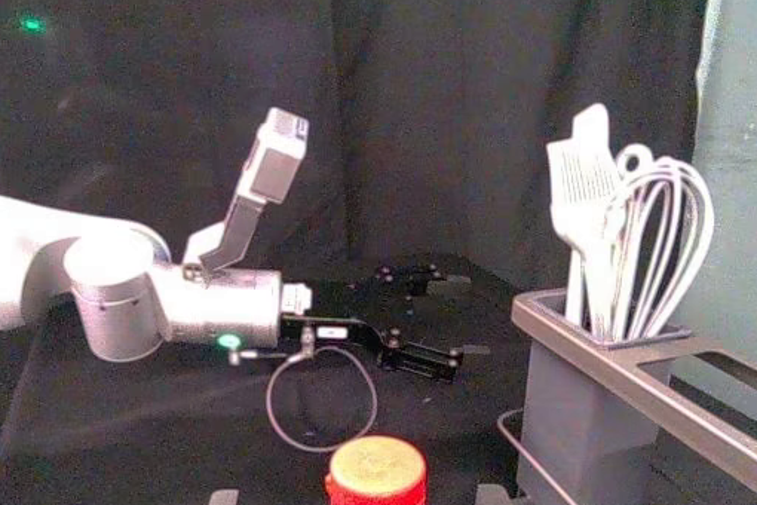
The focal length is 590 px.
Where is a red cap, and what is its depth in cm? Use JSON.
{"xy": [376, 471], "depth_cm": 17.0}
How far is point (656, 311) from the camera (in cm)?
27.1
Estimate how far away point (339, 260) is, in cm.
87.3
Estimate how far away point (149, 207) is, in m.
0.793
